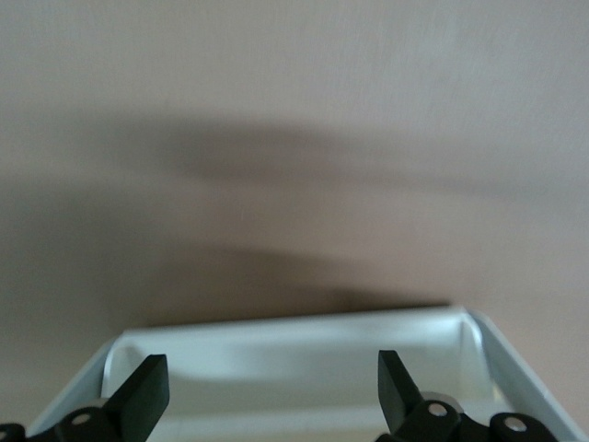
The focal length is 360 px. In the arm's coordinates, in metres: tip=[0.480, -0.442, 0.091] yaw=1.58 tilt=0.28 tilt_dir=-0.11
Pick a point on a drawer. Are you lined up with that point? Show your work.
Drawer: at (304, 355)
Going straight down, the gripper lands at: (286, 265)
Gap right in the picture: about 0.011 m
Gap up in the picture: about -0.056 m
Picture right, in the arm's axes = (cos(yaw), sin(yaw)) = (cos(1.58), sin(1.58)) = (-0.009, 1.000)
Picture up, in the arm's axes = (-sin(yaw), cos(yaw)) = (-1.000, -0.009)
Move = gap right * picture right + gap up * picture up = 0.011 * (-0.009, 1.000) + (-0.056) * (-1.000, -0.009) = (0.056, 0.012) m
New position = tip + move = (0.480, -0.442) + (0.056, 0.012) = (0.536, -0.430) m
Length of the move = sqrt(0.056^2 + 0.012^2) = 0.057 m
Lined up (within 0.02 m)? 0.057 >= 0.02, so no
